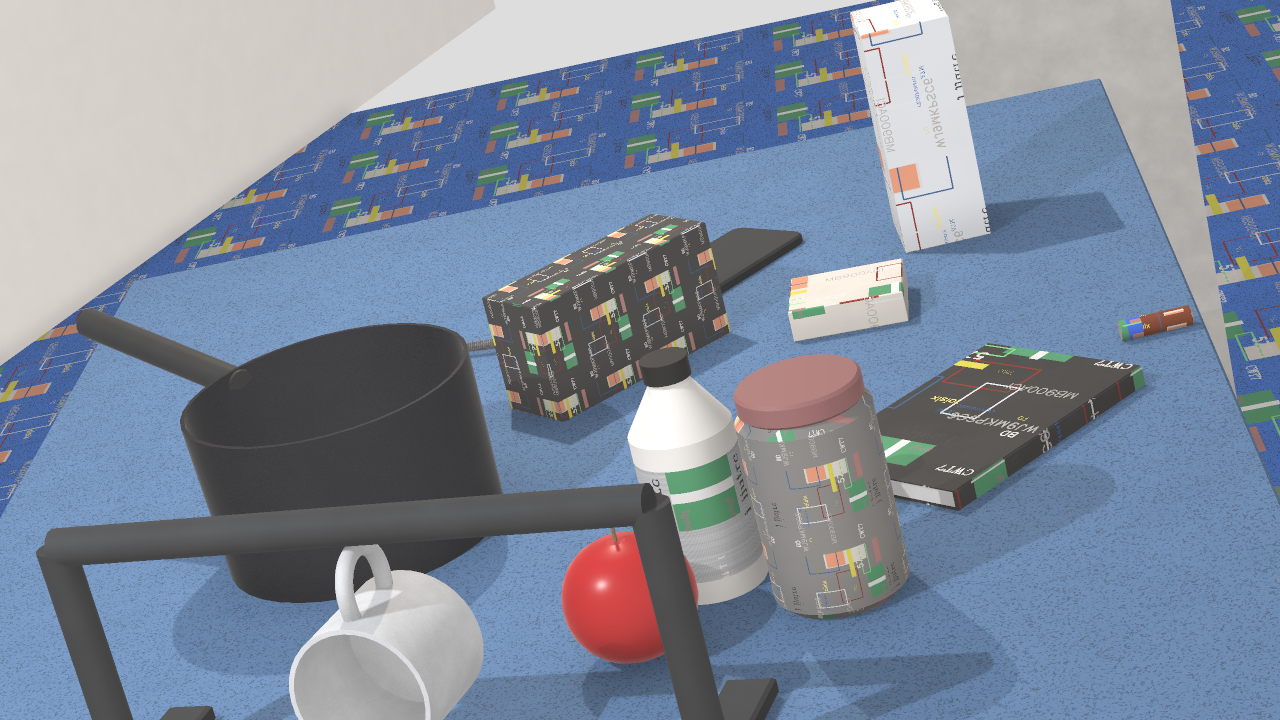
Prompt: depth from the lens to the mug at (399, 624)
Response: The range from the camera to the mug at (399, 624) is 5.2 ft.

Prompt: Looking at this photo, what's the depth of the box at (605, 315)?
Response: Measured from the camera, the box at (605, 315) is 6.9 ft away.

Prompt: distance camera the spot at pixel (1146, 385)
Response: The camera depth at the spot at pixel (1146, 385) is 6.3 ft.

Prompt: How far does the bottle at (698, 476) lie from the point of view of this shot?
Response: Looking through the camera, the bottle at (698, 476) is about 5.7 ft away.

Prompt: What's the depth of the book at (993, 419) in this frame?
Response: Along the camera's viewing axis, the book at (993, 419) is 6.2 ft out.

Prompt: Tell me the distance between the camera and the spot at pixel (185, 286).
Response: From the lens, the spot at pixel (185, 286) is about 8.5 ft away.

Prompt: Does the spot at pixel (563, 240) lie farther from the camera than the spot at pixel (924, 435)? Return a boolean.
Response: True

